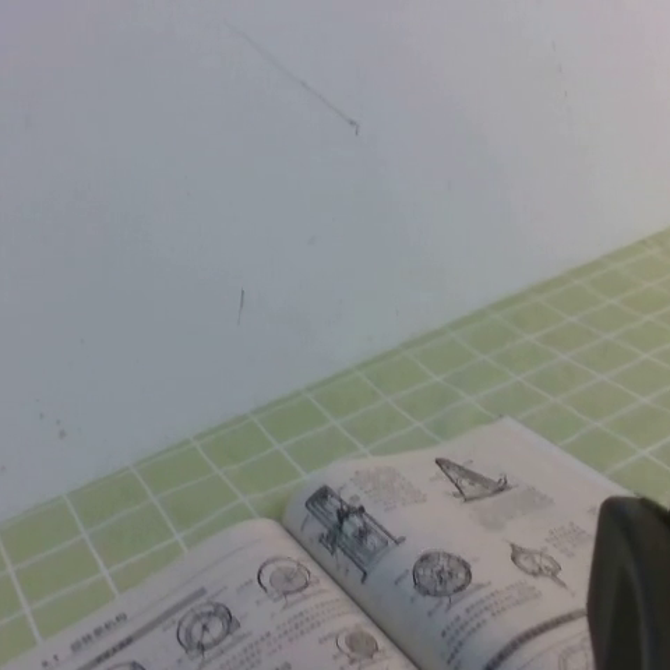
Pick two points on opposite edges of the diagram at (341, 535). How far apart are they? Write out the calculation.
Actual span ≈ 3.2 cm
Edges: (329, 551), (364, 509)
Span in pixels = √((364 - 329)² + (551 - 509)²) = 55 px
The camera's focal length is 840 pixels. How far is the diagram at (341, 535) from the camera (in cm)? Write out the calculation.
Distance from the camera = focal length × actual span / span in pixels = 840 × 3.2 / 55 = 48.9 cm
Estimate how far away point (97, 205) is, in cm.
53.7
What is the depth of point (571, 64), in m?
0.713
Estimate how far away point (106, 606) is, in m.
0.486
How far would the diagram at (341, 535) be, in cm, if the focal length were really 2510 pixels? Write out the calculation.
Distance from the camera = focal length × actual span / span in pixels = 2510 × 3.2 / 55 = 146.0 cm
